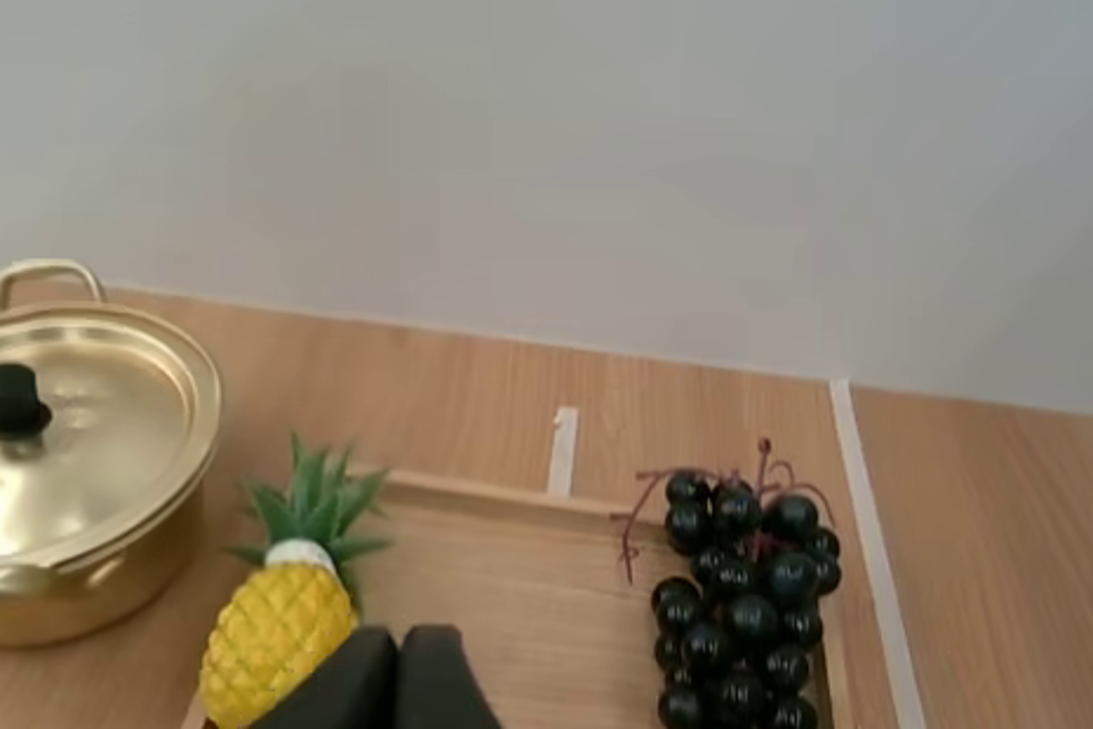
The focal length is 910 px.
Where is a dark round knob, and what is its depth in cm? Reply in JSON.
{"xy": [17, 415], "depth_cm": 38.0}
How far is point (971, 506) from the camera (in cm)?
49.3
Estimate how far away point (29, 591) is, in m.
0.32
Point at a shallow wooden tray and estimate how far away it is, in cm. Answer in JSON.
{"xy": [518, 567], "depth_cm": 43.4}
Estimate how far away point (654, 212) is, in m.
0.51
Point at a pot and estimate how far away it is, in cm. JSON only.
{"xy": [8, 478], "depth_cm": 36.8}
